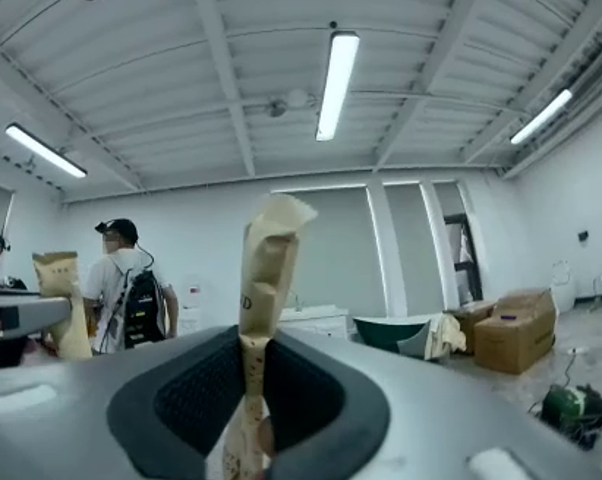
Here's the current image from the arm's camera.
Depth order question: does point (177, 40) come after point (172, 171) going away from the camera?
[A] Yes
[B] No

B

What is the distance between the camera and point (374, 176)?
[A] 5.2 meters
[B] 3.4 meters
[C] 1.4 meters
[D] 2.2 meters

B

depth of point (343, 63)
[A] 1.3 meters
[B] 2.5 meters

A

How far does the camera sit from point (428, 239)?
[A] 6.8 meters
[B] 3.4 meters

B

